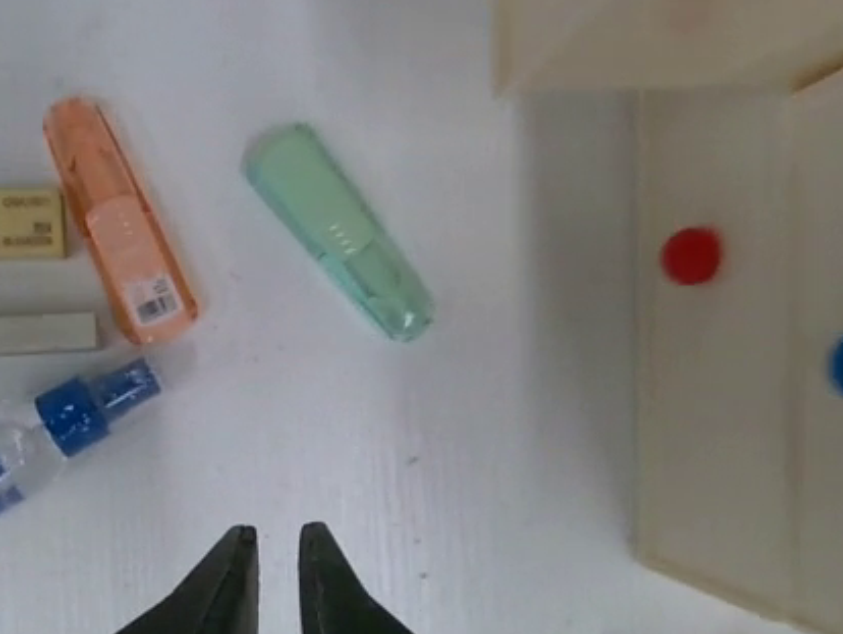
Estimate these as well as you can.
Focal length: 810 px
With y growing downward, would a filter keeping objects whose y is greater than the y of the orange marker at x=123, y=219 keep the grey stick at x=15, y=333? yes
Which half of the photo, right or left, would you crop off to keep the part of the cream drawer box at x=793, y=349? left
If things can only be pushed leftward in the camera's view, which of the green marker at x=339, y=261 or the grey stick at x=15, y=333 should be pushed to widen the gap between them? the grey stick
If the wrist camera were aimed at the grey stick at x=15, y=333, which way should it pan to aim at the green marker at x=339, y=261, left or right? right
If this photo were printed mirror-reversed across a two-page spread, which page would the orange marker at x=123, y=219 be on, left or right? right
